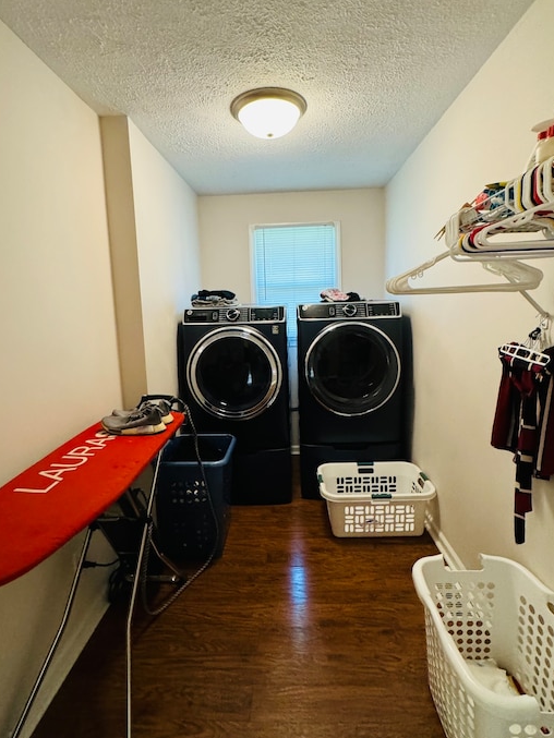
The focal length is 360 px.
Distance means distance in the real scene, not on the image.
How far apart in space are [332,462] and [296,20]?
90.8 inches

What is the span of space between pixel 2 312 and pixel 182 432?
4.88 ft

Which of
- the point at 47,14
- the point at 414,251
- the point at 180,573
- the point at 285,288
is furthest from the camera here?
the point at 285,288

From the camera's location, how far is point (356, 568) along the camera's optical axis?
1.96 metres

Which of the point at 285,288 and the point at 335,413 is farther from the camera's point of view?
the point at 285,288

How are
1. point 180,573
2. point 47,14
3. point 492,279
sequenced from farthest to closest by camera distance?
point 180,573
point 492,279
point 47,14

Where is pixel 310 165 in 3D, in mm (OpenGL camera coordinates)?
(237, 1470, -2452)

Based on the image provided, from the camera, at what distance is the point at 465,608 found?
1344mm

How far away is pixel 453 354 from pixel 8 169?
2031 mm

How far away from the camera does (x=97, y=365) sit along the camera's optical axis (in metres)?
1.69

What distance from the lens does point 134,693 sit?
137 cm

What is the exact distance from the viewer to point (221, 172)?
253 centimetres

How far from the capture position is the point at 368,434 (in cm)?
249

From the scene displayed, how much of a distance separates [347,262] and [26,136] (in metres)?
2.52

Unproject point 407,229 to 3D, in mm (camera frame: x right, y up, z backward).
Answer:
(927, 1007, -2480)

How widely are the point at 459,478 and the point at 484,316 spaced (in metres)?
0.83

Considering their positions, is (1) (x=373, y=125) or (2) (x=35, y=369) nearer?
(2) (x=35, y=369)

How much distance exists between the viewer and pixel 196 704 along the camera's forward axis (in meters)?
1.33

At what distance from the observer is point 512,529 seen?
4.60 ft

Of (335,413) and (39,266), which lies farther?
(335,413)

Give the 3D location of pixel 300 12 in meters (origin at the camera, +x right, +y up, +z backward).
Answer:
(0.08, 1.18, -1.09)

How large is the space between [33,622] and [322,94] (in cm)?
241

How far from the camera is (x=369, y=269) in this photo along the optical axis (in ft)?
10.5
